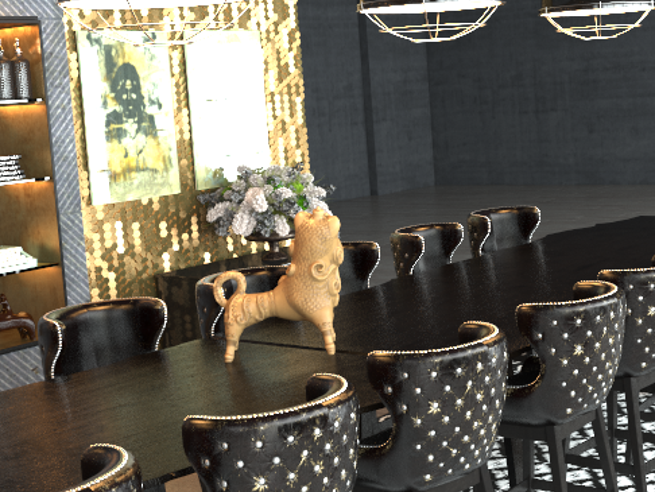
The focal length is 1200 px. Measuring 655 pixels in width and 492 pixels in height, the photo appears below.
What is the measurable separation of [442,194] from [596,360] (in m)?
15.6

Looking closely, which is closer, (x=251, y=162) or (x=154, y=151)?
(x=154, y=151)

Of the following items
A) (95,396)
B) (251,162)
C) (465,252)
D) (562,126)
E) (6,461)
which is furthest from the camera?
(562,126)

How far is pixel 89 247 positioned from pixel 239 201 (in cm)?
101

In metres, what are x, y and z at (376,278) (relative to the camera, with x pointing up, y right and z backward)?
(-0.31, 0.48, -11.65)

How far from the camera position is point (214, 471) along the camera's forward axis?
116 inches

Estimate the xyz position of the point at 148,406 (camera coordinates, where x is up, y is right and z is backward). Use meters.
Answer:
(-0.49, -0.54, -3.81)

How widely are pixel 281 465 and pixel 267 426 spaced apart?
0.10 metres

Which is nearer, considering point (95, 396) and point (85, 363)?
point (95, 396)

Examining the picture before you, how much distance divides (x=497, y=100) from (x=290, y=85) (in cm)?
1194

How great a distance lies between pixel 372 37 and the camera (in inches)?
789

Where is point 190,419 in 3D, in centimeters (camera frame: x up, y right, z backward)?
(-42, -33, -298)

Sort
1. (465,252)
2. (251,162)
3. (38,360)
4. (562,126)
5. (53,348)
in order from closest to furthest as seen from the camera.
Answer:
(53,348) < (38,360) < (251,162) < (465,252) < (562,126)

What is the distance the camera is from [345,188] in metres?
19.9

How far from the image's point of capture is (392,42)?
67.1 ft

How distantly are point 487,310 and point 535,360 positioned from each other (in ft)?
1.31

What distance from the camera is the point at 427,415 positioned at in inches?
136

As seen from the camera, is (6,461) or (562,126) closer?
(6,461)

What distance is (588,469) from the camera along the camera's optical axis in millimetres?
5571

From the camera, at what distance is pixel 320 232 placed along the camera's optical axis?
4.29 meters

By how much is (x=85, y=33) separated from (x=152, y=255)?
149 cm

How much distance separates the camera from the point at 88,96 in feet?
24.7

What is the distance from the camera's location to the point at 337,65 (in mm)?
19651
